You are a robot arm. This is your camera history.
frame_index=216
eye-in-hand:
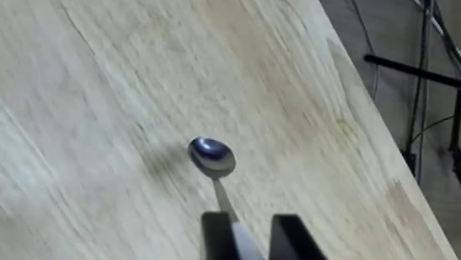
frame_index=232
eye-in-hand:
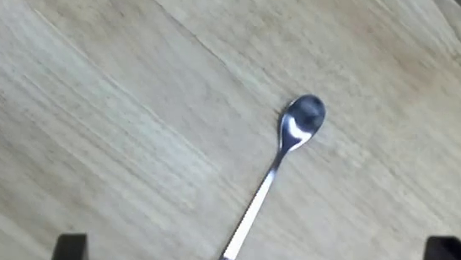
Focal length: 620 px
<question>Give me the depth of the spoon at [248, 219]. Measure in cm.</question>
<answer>37.8 cm</answer>
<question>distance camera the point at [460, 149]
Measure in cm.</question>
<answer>43.4 cm</answer>
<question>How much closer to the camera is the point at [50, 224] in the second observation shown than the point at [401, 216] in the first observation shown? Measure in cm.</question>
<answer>7.1 cm</answer>
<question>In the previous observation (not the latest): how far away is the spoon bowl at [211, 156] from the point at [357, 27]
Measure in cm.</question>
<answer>109.3 cm</answer>
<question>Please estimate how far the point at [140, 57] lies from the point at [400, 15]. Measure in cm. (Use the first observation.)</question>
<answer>119.0 cm</answer>
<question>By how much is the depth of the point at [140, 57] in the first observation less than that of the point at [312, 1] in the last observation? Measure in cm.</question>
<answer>8.9 cm</answer>
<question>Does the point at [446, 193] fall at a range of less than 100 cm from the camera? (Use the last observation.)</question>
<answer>yes</answer>
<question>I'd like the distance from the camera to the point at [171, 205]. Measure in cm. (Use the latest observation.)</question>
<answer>36.3 cm</answer>
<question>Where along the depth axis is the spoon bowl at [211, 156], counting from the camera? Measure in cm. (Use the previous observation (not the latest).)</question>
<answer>31.6 cm</answer>
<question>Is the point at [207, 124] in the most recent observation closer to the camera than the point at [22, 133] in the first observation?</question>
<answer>no</answer>
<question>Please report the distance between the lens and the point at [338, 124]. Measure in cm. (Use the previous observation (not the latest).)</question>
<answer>38.6 cm</answer>
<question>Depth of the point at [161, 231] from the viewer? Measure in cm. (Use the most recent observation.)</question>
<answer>35.9 cm</answer>
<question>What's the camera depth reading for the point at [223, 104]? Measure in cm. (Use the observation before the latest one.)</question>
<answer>34.3 cm</answer>
